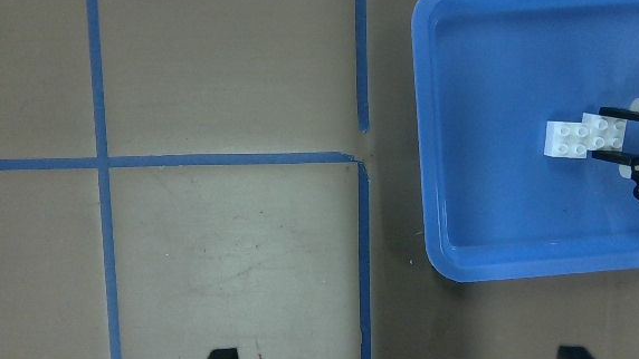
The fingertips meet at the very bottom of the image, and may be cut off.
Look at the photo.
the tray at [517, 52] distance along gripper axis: 334 millimetres.
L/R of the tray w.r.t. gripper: Right.
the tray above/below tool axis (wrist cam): Up: 126 millimetres.
